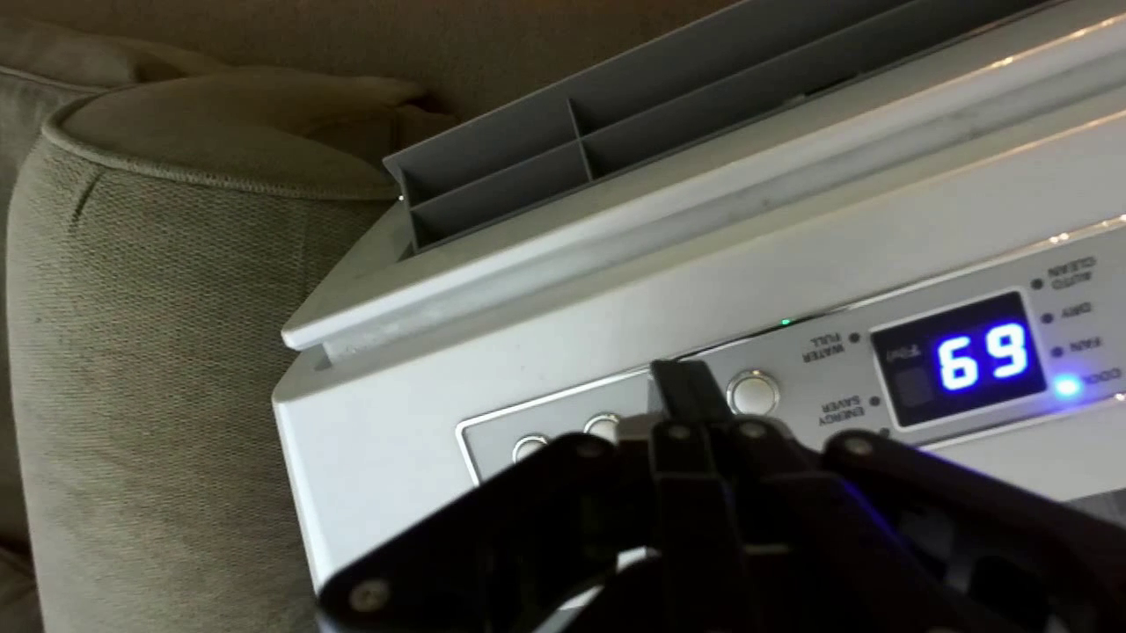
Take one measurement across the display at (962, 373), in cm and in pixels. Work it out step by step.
Physical size ~ 3.1 cm
Edge pixels: (944, 311), (973, 409)
Size in pixels = sqrt((973 - 944)**2 + (409 - 311)**2) = 102 px
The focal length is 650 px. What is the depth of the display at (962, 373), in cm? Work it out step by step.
Distance = focal length * physical size / size in pixels = 650 * 3.1 / 102 = 19.8 cm
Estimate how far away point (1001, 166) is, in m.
0.176
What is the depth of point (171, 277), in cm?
36.3
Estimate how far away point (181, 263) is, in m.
0.362
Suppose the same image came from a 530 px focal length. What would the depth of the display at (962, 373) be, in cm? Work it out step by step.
Distance = focal length * physical size / size in pixels = 530 * 3.1 / 102 = 16.1 cm
